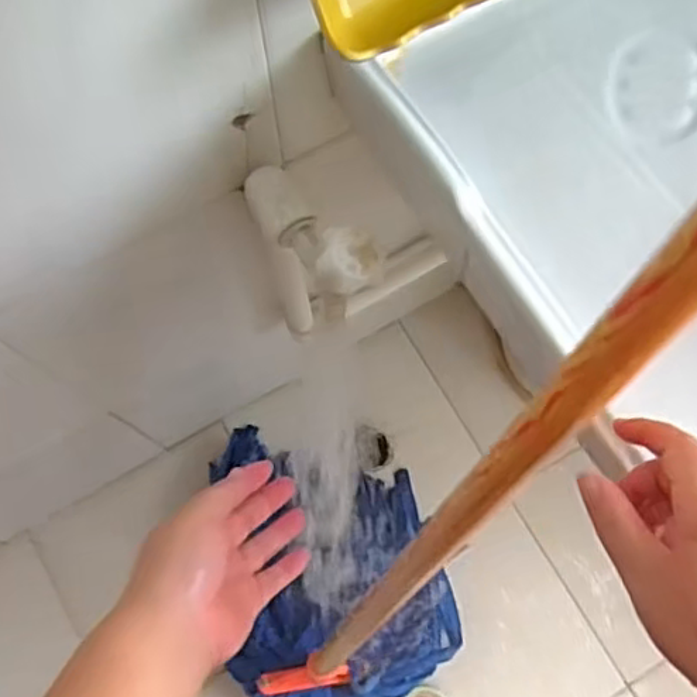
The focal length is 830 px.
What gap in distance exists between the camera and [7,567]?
45.65 inches

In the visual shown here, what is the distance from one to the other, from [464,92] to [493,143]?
0.039 meters

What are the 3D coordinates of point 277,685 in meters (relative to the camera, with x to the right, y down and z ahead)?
(-0.089, 0.419, 1.041)

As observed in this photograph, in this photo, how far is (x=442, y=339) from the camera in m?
1.264

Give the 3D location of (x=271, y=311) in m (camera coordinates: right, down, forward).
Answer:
(-0.078, -0.038, 0.851)

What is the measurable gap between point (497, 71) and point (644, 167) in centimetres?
11.1

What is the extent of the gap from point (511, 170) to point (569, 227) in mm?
52

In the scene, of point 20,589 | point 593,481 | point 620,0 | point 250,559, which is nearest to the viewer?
point 593,481

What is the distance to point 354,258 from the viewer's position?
51.4cm

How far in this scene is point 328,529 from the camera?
0.862m

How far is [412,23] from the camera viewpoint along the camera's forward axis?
42.4cm

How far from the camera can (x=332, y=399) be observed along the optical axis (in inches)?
48.16

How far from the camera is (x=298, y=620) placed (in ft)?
3.514

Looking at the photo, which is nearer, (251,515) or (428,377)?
(251,515)

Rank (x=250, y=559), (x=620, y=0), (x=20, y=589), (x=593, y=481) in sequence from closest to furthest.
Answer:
(x=593, y=481)
(x=250, y=559)
(x=620, y=0)
(x=20, y=589)

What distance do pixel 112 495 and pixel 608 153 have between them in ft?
2.998

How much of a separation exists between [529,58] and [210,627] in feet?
1.286

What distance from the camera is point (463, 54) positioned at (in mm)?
527

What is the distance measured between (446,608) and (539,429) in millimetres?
808

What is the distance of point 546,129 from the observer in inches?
20.54

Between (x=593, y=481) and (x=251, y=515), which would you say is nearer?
(x=593, y=481)

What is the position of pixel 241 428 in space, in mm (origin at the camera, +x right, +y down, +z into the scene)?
(-155, 116, 1216)

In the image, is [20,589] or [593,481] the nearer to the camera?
[593,481]
